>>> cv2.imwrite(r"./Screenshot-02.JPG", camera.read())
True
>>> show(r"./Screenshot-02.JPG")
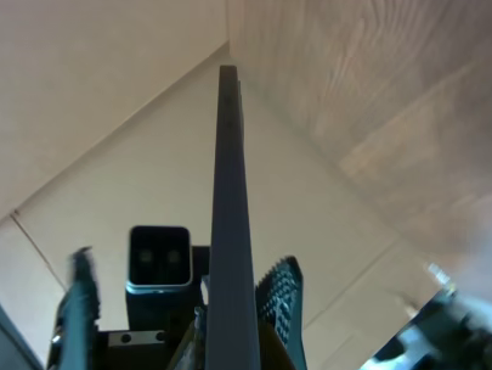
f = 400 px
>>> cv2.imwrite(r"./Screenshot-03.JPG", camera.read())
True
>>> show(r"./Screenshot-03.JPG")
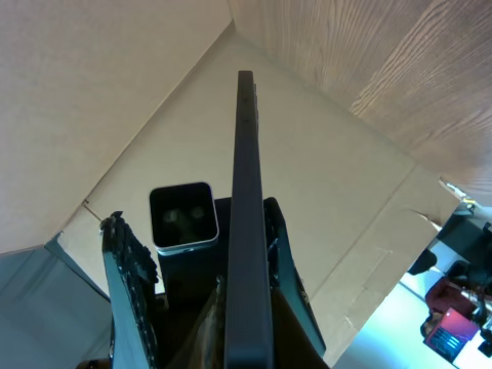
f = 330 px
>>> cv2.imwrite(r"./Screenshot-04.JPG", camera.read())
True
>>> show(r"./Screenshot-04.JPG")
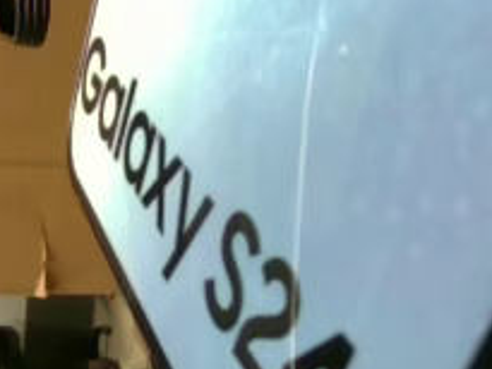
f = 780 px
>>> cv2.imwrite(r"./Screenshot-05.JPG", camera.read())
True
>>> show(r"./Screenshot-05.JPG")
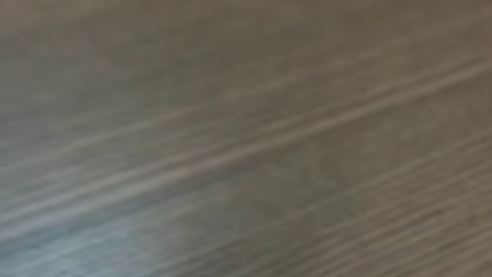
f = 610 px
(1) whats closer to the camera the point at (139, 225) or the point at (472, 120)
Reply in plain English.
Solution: In the comparison between the point at (139, 225) and the point at (472, 120), the closer to the camera is the point at (139, 225).
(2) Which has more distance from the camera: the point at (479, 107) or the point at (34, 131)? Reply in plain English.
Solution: Measured from the camera, the farther of the point at (34, 131) and the point at (479, 107) is the point at (479, 107).
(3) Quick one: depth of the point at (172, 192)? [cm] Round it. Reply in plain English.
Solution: The photo places the point at (172, 192) at a depth of 25 centimeters.
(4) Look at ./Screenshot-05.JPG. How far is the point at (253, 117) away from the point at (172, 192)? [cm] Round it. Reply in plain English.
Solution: Measured in 3D, the distance from the point at (253, 117) to the point at (172, 192) is 5 centimeters.
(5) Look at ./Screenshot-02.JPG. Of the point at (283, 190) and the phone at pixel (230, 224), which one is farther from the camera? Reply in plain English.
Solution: Of the pair the phone at pixel (230, 224) and the point at (283, 190), the one farther out is the point at (283, 190).
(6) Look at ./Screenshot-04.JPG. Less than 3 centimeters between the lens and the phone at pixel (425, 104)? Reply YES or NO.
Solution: NO
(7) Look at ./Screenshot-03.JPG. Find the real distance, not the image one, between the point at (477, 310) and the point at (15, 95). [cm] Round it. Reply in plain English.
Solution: The point at (15, 95) lies at a distance from the point at (477, 310) of about 320 centimeters.
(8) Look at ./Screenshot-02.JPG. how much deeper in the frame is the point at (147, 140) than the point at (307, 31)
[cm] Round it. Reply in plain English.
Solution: The depth of the point at (147, 140) exceeds that of the point at (307, 31) by 33 centimeters.
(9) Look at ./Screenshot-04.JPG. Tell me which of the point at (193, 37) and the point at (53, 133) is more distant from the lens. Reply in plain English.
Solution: Measured from the camera, the farther of the point at (193, 37) and the point at (53, 133) is the point at (53, 133).
